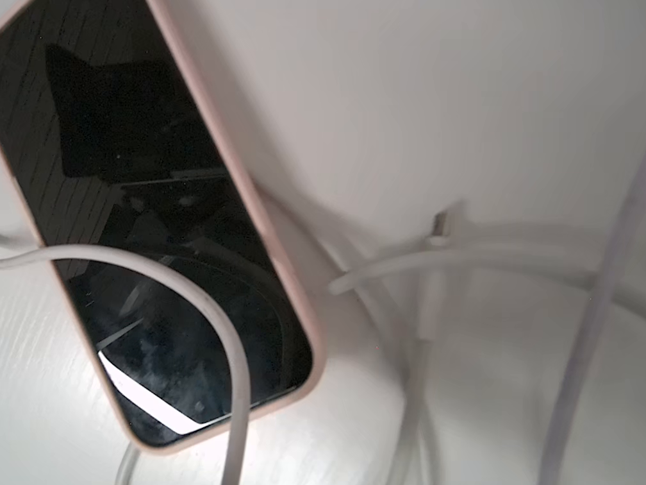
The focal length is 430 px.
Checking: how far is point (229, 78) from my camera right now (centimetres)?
about 14.8cm
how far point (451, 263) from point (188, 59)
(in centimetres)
about 10.2cm
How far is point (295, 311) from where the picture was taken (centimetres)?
about 13.5cm
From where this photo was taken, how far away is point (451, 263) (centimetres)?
about 14.6cm
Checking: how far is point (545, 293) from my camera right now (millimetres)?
about 145mm
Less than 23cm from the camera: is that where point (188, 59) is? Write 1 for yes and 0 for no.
1
